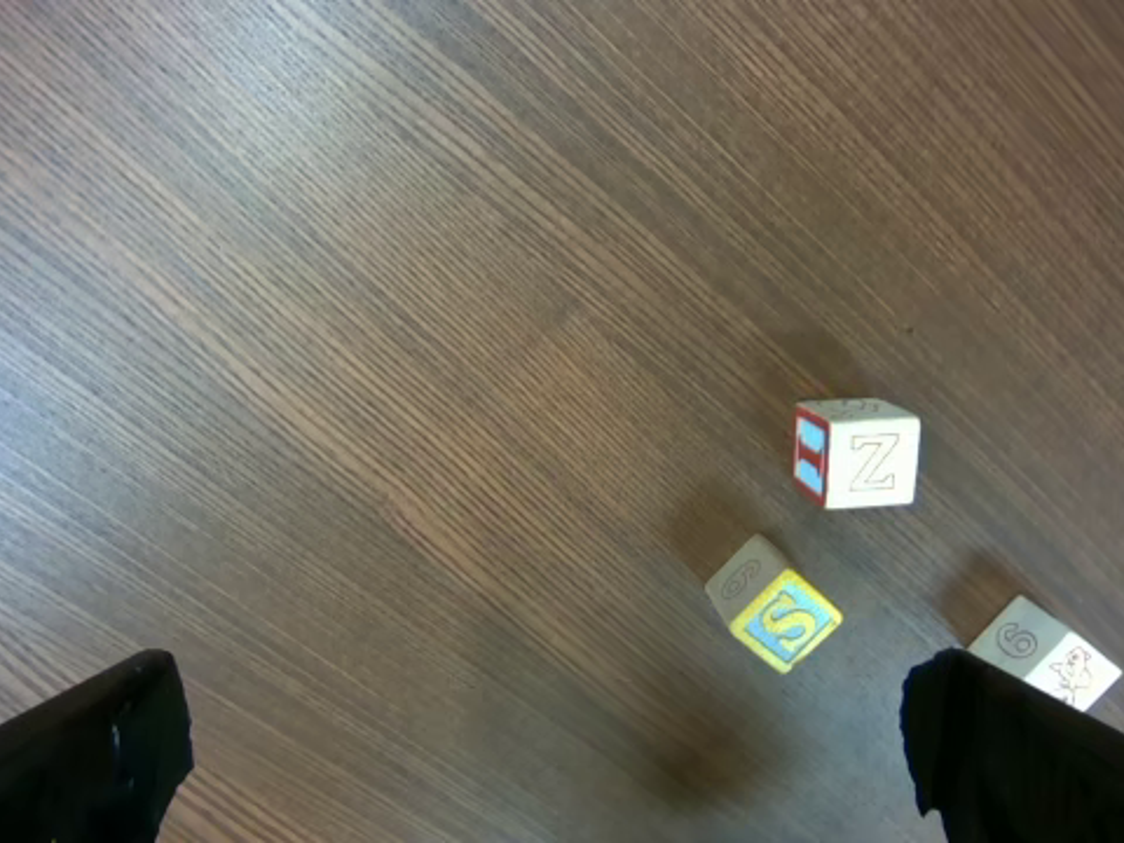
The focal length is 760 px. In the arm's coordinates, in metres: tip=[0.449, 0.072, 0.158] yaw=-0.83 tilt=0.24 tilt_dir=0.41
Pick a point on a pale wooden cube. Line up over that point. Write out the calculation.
Pale wooden cube: at (1029, 645)
Where the gripper would land: (518, 410)
Offset right in the image ≈ 0.186 m
Offset up in the image ≈ -0.084 m
Image right, in the arm's axes = (cos(yaw), sin(yaw)) = (cos(-0.83), sin(-0.83)) = (0.675, -0.738)
Image up, in the arm's axes = (-sin(yaw), cos(yaw)) = (0.738, 0.675)
Move = offset right × image right + offset up × image up = 0.186 × (0.675, -0.738) + (-0.084) × (0.738, 0.675) = (0.064, -0.194) m
Goal = tip + move = (0.449, 0.072) + (0.064, -0.194) = (0.513, -0.122) m
Distance to move = √(0.064² + (-0.194)²) = 0.204 m
Lined up to begin with (within 0.02 m)? 0.204 ≥ 0.02, so no
